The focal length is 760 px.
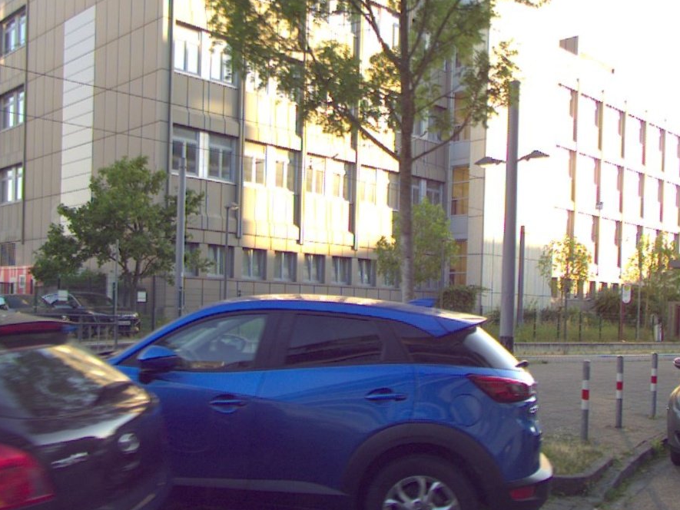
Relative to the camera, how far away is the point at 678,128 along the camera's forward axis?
79848 mm

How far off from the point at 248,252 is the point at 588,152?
37.4m

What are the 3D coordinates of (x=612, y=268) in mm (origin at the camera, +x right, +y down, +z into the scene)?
(22660, 1237, 68067)

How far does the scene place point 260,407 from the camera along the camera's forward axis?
14.9 ft

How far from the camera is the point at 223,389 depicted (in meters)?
4.59

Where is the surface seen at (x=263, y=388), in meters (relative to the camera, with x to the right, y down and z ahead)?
(-0.47, 0.78, 4.58)

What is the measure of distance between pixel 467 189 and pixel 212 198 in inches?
870

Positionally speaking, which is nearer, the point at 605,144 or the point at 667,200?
the point at 605,144

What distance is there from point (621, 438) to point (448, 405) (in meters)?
4.98

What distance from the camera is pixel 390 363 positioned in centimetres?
460

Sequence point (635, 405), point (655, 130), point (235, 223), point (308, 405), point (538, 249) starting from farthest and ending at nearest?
point (655, 130)
point (538, 249)
point (235, 223)
point (635, 405)
point (308, 405)

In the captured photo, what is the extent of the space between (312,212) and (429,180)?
10.9 metres

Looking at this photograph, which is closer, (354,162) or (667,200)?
(354,162)

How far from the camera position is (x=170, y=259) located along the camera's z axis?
30.1 metres

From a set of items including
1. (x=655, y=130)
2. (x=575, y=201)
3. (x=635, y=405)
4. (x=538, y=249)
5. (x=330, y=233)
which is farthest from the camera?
(x=655, y=130)

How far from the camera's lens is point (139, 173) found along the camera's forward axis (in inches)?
1130

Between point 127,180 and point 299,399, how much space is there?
27.7 m

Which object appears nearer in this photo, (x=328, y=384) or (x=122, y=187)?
(x=328, y=384)

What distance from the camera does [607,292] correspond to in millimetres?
64981

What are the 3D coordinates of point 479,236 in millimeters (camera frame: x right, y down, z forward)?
(8490, -1052, 49356)

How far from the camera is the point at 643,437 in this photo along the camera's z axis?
876cm

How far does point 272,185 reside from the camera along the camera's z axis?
39.9 metres

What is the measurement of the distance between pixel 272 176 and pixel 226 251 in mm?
4787
